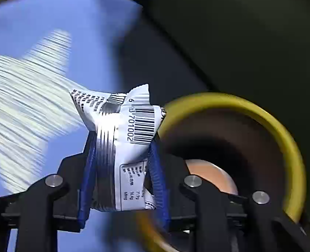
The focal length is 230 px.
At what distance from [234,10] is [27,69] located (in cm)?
65.7

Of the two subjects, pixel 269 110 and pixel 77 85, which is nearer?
pixel 77 85

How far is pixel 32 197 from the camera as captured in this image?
2.58 inches

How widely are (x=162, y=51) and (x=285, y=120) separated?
2.510 feet

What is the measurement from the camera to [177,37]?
110.1 centimetres

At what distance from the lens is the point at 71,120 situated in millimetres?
239

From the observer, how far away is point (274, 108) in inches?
28.74

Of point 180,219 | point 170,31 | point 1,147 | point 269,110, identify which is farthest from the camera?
point 170,31

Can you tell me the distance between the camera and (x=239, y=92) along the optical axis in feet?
2.881

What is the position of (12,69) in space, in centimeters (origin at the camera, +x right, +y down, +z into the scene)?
(-20.0, -7.3, 26.6)

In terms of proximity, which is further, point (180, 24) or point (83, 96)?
point (180, 24)

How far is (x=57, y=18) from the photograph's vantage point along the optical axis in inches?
11.66

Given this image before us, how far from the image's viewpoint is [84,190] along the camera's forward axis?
0.250 feet

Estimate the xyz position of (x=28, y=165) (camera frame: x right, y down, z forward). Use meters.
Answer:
(-0.134, 0.048, 0.216)

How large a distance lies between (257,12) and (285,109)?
1.071 feet

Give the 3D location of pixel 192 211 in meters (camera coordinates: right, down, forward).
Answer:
(0.013, 0.029, 0.072)

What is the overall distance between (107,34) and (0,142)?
0.208m

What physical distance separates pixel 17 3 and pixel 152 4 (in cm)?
98.3

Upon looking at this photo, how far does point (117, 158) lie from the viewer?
0.359 feet

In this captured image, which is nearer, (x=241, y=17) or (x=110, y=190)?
(x=110, y=190)

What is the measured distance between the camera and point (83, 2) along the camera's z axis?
1.001 feet

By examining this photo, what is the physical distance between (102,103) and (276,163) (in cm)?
28.4

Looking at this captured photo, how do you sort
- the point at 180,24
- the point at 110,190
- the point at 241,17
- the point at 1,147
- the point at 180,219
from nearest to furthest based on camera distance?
the point at 180,219 → the point at 110,190 → the point at 1,147 → the point at 241,17 → the point at 180,24
